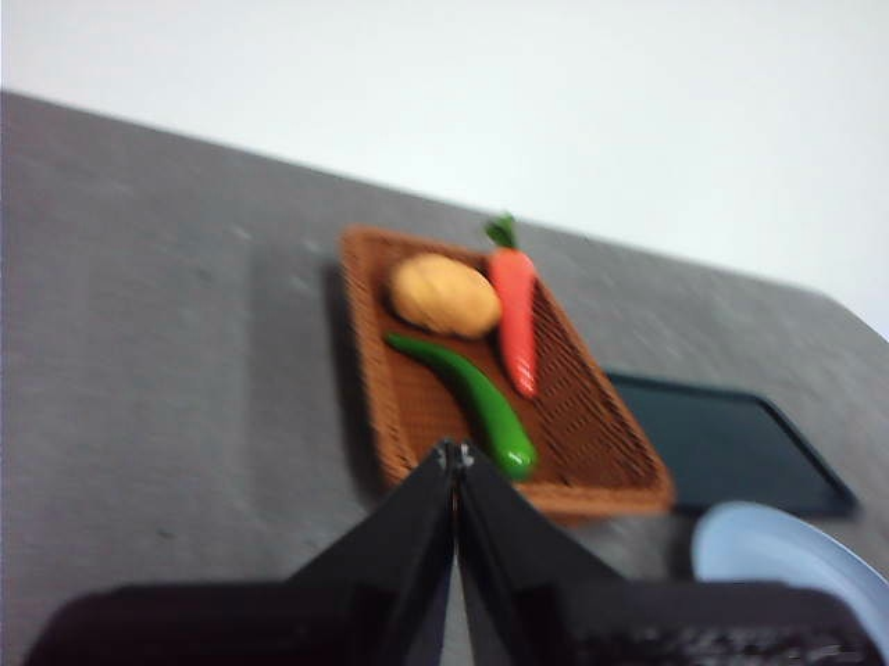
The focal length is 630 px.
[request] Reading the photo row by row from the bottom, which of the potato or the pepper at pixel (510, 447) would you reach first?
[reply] the pepper
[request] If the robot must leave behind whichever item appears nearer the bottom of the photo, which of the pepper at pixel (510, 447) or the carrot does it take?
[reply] the carrot
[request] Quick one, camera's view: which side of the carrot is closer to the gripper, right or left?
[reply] left
